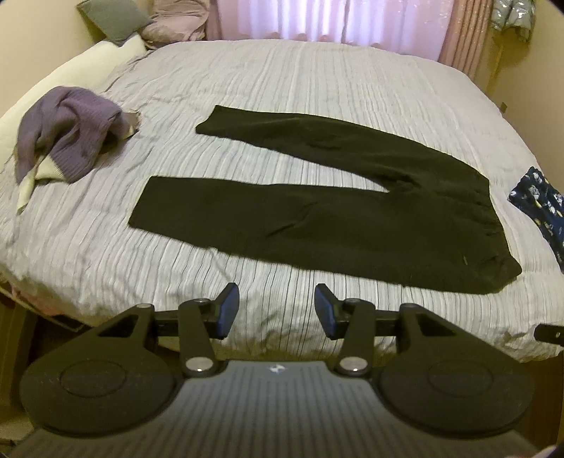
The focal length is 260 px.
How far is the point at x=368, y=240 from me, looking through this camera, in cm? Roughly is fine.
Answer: 46
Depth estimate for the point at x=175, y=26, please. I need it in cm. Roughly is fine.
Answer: 127
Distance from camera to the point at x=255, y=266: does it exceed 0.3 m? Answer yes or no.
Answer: yes
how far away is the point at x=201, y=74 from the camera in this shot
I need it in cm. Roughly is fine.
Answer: 95
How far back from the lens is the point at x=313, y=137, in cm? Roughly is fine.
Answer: 67
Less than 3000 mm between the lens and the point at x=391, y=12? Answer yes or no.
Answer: yes
